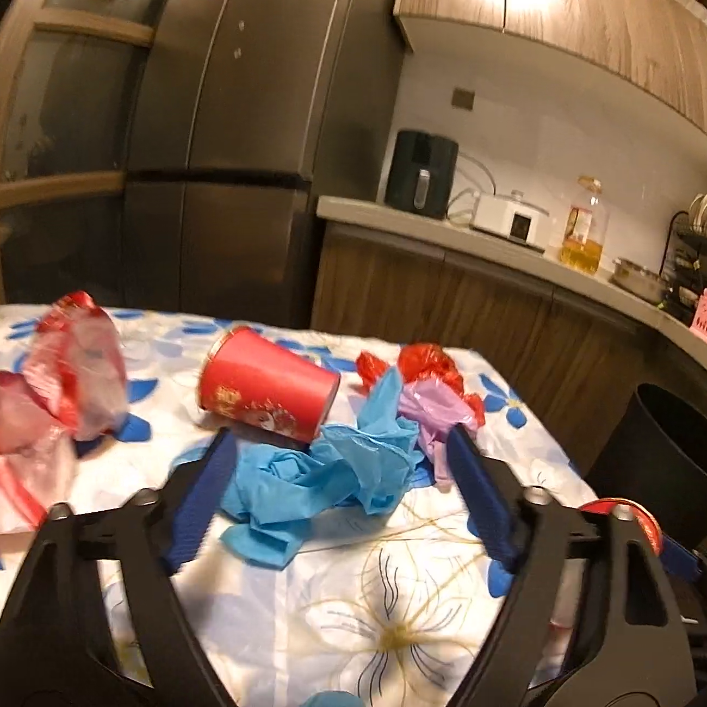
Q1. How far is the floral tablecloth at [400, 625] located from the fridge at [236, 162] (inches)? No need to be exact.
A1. Estimated: 35 in.

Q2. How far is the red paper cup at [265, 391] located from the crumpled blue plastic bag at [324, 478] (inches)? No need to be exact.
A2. Estimated: 3 in.

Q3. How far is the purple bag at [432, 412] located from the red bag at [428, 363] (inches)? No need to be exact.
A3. Estimated: 3 in.

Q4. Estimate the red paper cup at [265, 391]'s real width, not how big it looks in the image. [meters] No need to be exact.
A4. roughly 0.06 m

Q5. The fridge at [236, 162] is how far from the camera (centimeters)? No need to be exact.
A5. I'd say 70 cm.

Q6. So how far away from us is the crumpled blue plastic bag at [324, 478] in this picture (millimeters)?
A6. 147 mm.

